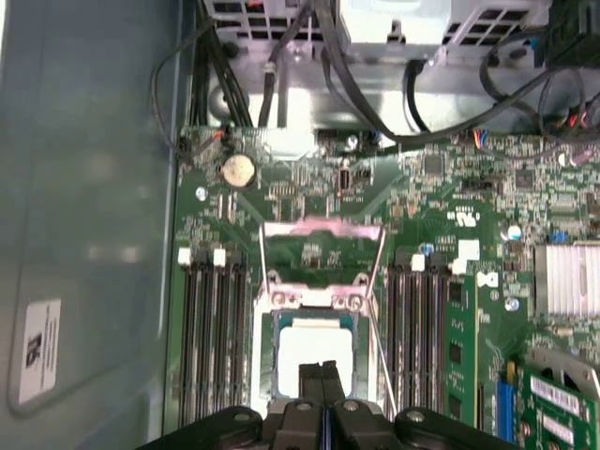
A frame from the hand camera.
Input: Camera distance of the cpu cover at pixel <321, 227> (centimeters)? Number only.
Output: 23.1
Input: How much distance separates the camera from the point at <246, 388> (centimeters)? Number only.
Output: 22.3
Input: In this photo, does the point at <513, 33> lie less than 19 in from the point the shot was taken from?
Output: yes
